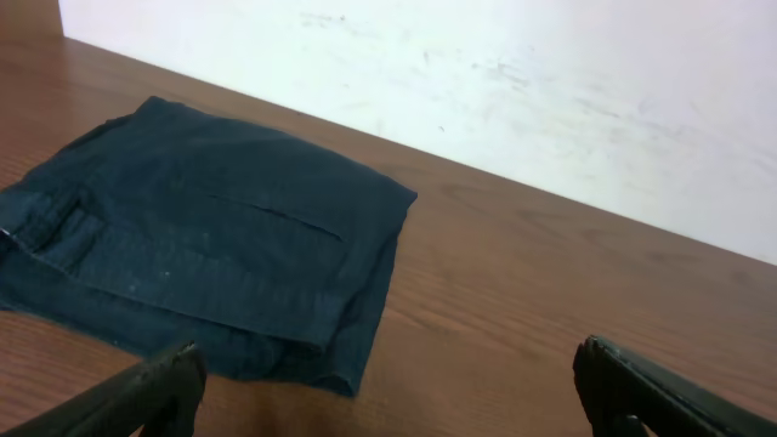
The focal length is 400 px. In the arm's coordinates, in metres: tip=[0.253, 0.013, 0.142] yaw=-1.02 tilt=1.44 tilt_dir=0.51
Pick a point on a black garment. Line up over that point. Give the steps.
Black garment: at (200, 231)
Spot straight below the gripper: below the image
Error right in the image ≈ -0.101 m
Error up in the image ≈ 0.158 m
Image right, in the arm's axes = (cos(yaw), sin(yaw)) = (cos(-1.02), sin(-1.02)) = (0.523, -0.852)
Image up, in the arm's axes = (-sin(yaw), cos(yaw)) = (0.852, 0.523)
Move = error right × image right + error up × image up = -0.101 × (0.523, -0.852) + 0.158 × (0.852, 0.523) = (0.082, 0.169) m
New position = tip + move = (0.253, 0.013) + (0.082, 0.169) = (0.335, 0.182) m
Length of the move = √(0.082² + 0.169²) = 0.188 m
Lined up already (within 0.02 m)? 0.188 ≥ 0.02, so no
